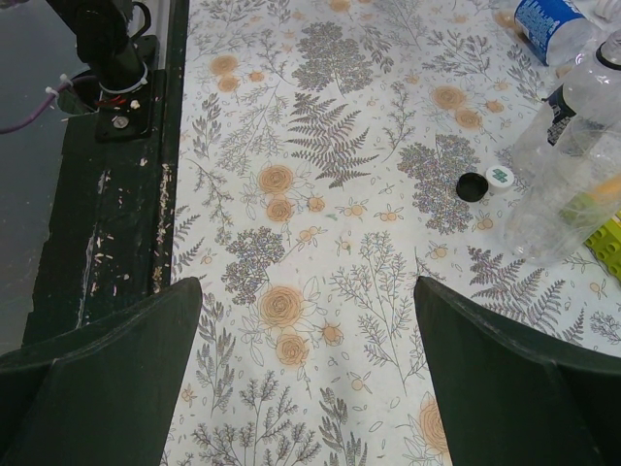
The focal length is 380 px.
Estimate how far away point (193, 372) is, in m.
0.34
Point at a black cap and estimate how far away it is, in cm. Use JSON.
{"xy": [473, 186], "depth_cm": 39.6}
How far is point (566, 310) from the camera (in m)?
0.34
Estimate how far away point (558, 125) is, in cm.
32.7
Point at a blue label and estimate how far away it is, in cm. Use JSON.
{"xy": [539, 18], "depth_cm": 45.3}
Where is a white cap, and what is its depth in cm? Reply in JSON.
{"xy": [499, 177], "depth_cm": 39.4}
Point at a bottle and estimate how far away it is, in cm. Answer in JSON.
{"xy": [594, 82], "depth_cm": 29.3}
